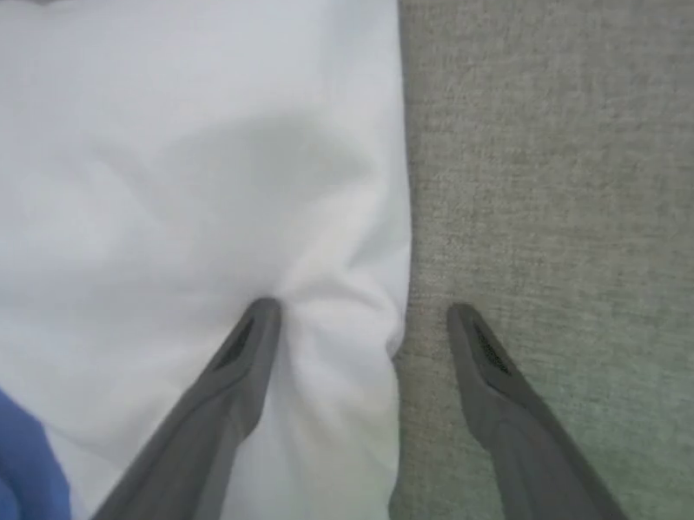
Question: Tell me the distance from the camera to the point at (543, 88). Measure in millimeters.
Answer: 97 mm

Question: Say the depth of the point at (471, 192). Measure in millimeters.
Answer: 103 mm

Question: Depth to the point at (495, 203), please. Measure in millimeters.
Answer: 101 mm

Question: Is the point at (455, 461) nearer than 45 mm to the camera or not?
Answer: nope

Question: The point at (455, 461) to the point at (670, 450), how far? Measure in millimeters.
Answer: 46 mm

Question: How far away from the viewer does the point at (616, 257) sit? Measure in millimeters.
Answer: 92 mm

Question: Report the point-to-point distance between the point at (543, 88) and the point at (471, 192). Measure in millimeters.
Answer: 28 mm

